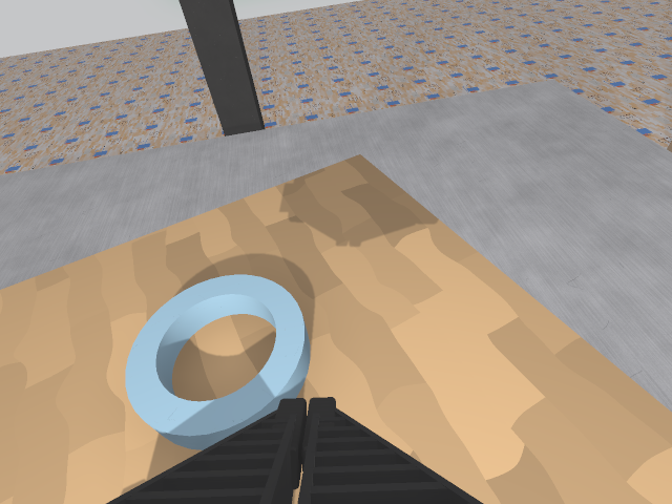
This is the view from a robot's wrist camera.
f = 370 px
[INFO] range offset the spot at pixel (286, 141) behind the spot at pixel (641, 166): 105 mm
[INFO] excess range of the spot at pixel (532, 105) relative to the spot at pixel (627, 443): 267 mm
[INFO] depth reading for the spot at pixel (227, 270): 311 mm
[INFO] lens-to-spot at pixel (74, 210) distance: 398 mm
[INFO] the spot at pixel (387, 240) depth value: 316 mm
